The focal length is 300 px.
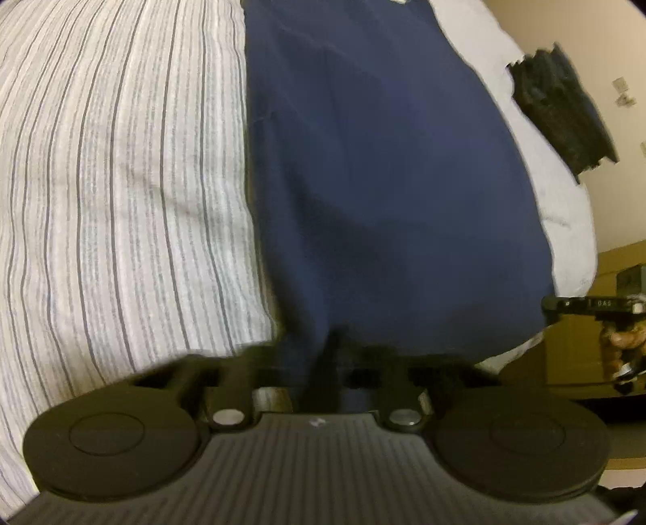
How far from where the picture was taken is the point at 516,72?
0.56m

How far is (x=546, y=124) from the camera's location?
56.5cm
